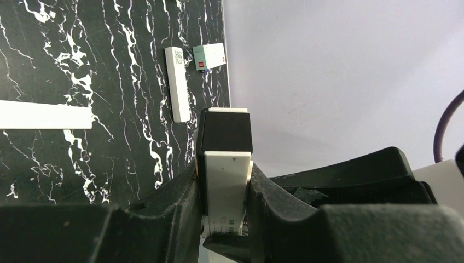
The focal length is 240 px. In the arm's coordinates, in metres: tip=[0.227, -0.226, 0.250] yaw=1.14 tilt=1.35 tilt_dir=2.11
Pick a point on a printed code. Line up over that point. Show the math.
Printed code: pixel (179, 56)
Where the gripper would land: (8, 155)
Offset right in the image ≈ 0.258 m
Offset up in the image ≈ 0.190 m
Image right, in the arm's axes = (cos(yaw), sin(yaw)) = (cos(1.14), sin(1.14)) = (0.418, 0.909)
Image up, in the arm's axes = (-sin(yaw), cos(yaw)) = (-0.909, 0.418)
Move = offset right * image right + offset up * image up = 0.258 * (0.418, 0.909) + 0.190 * (-0.909, 0.418) = (-0.065, 0.314) m
Goal = tip + move = (0.227, -0.226) + (-0.065, 0.314) = (0.162, 0.088) m
Length of the move = sqrt((-0.065)^2 + 0.314^2) = 0.321 m
Lined up already (within 0.02 m)? 0.321 >= 0.02, so no
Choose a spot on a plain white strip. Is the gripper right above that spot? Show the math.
Plain white strip: pixel (23, 115)
Where the gripper would land: (8, 155)
Offset right in the image ≈ 0.010 m
Offset up in the image ≈ 0.041 m
Image right, in the arm's axes = (cos(yaw), sin(yaw)) = (cos(1.14), sin(1.14)) = (0.418, 0.909)
Image up, in the arm's axes = (-sin(yaw), cos(yaw)) = (-0.909, 0.418)
Move = offset right * image right + offset up * image up = 0.010 * (0.418, 0.909) + 0.041 * (-0.909, 0.418) = (-0.033, 0.026) m
Goal = tip + move = (0.227, -0.226) + (-0.033, 0.026) = (0.194, -0.200) m
Length of the move = sqrt((-0.033)^2 + 0.026^2) = 0.042 m
Lined up (within 0.02 m)? 0.042 >= 0.02, so no
